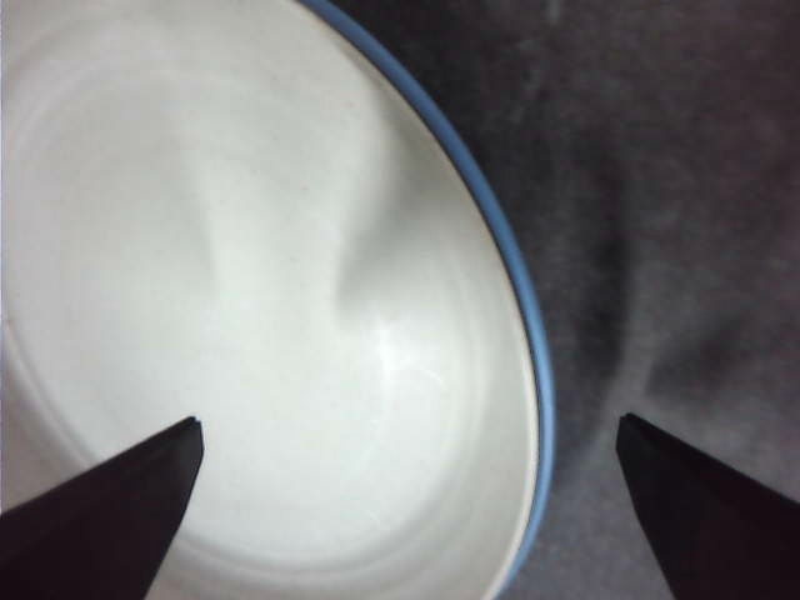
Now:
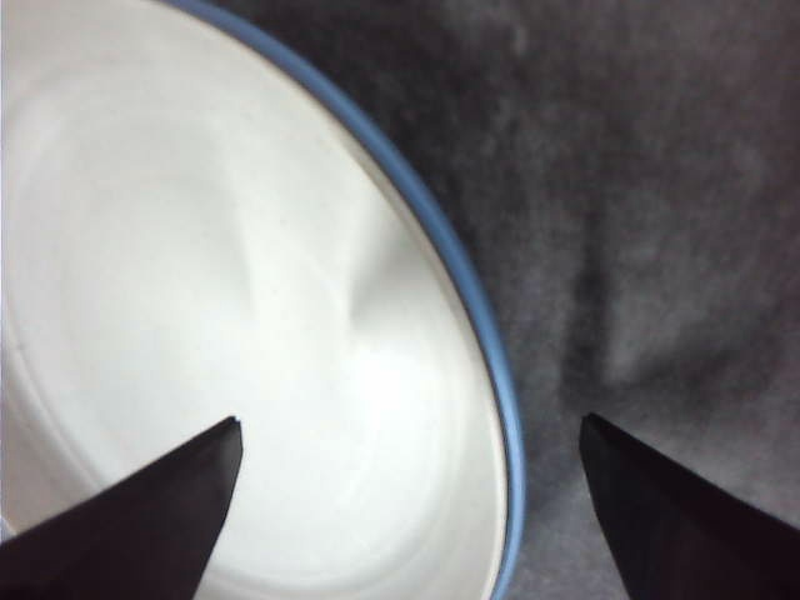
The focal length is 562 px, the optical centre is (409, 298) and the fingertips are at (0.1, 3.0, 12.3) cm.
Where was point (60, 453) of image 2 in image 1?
[50, 430]
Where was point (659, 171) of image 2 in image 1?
[682, 141]
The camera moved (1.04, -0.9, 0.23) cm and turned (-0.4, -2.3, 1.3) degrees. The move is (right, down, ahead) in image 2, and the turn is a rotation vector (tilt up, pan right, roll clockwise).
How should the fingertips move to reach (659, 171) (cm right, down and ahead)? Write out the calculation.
Match in image 1: (682, 141)
Lens distortion: small
Without the rotation = (682, 141) rotated by (0.4, 2.3, -1.3) degrees = (707, 127)
Shift in x = 707 - 659 = 48 px
Pixels from centre = 707 - 409 = 298 px
Depth = (focal length * move right - pixels from centre * move ahead) / shift = (562 * 1.04 - 298 * 0.23) / 48 = (584.48 - 68.54) / 48 = 515.94 / 48 = 10.7 cm
Right of the camera = (x - centre x) * depth / focal length = (659 - 409) * 10.7 / 562 = 4.8 cm
Down from the camera = (y - centre y) * depth / focal length = (171 - 298) * 10.7 / 562 = -2.4 cm
Offset = (right, down, depth) - fingertips = (4.8, -2.4, 10.7) - (0.1, 3.0, 12.3) = (4.7, -5.4, -1.6) cm
Would closing now pinch that exact spot? no
